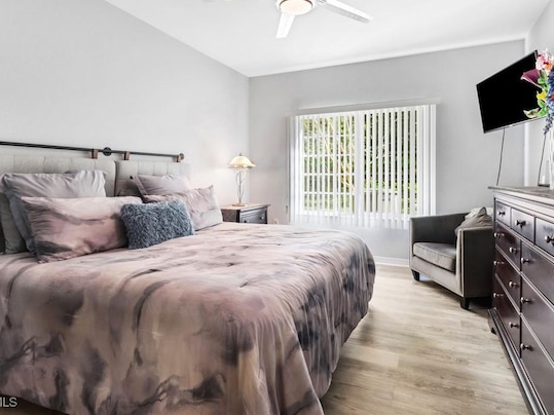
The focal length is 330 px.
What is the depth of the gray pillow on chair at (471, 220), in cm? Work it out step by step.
Edges: (454, 230), (492, 222)
Actual size ≈ 37.9 cm
Size in the image = √((492 − 454)² + (230 − 222)²) = 39 px
Depth = focal length × actual size / size in the image = 330 × 37.9 / 39 = 320.7 cm
